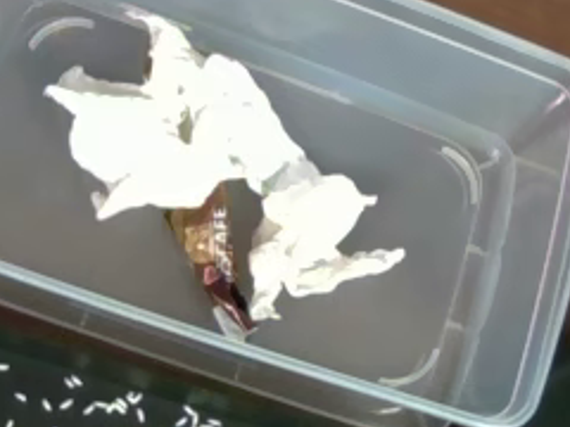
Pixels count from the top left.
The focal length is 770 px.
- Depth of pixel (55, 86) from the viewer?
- 40.9 centimetres.
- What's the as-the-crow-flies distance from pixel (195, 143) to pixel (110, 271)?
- 8.3 centimetres.
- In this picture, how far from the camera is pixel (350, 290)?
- 42.9 centimetres.
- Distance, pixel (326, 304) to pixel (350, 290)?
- 1.6 centimetres.
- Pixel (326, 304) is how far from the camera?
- 42.4 centimetres.
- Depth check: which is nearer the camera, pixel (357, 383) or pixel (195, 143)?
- Pixel (357, 383).
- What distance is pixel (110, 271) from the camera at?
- 41.5 centimetres.
